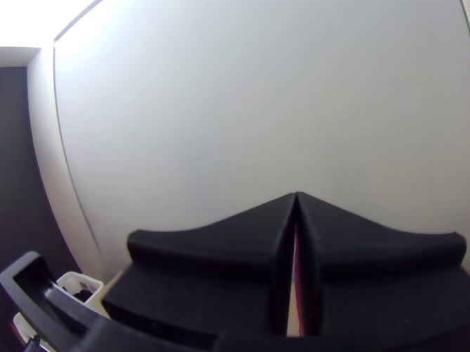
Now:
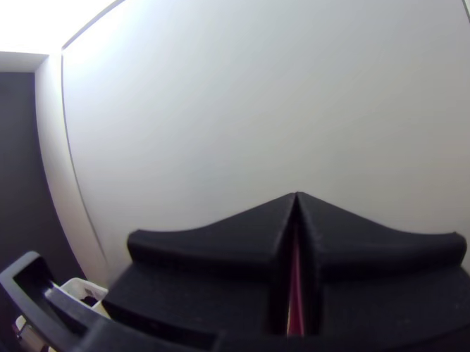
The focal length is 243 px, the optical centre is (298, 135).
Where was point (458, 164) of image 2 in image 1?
[451, 161]
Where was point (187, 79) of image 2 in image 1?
[181, 75]
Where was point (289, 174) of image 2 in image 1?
[283, 170]
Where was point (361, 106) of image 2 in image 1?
[354, 102]
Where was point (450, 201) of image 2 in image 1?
[444, 198]
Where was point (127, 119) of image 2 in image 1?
[121, 115]
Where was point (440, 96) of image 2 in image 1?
[433, 92]
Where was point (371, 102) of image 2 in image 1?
[364, 98]
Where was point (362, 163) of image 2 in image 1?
[355, 159]
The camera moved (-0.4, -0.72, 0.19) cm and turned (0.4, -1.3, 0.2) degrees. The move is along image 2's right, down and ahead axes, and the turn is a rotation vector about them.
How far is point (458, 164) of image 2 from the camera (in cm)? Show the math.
Match in image 1: (451, 161)
Lens distortion: too large to triangulate
Depth ≈ 65.7 cm
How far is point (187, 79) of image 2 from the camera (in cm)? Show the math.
Match in image 1: (181, 75)
Lens distortion: too large to triangulate
Depth ≈ 72.0 cm
